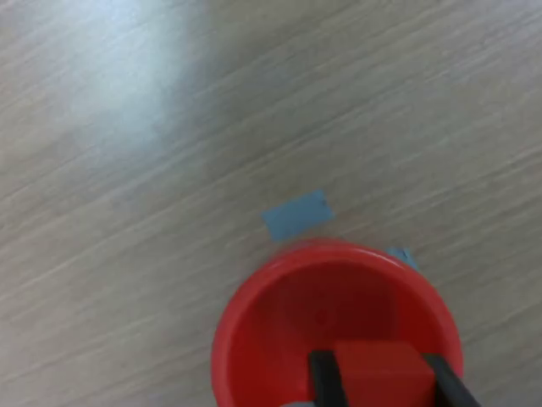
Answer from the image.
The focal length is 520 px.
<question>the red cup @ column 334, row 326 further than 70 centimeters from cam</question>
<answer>No.</answer>
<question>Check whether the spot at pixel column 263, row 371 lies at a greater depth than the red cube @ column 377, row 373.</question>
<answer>Yes.</answer>
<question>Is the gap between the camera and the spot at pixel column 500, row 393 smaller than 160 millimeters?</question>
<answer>No.</answer>
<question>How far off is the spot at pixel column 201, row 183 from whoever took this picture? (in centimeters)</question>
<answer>26.7 centimeters.</answer>
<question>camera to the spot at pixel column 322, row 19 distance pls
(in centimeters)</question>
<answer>25.8 centimeters.</answer>
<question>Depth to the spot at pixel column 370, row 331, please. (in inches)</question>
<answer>10.4 inches.</answer>
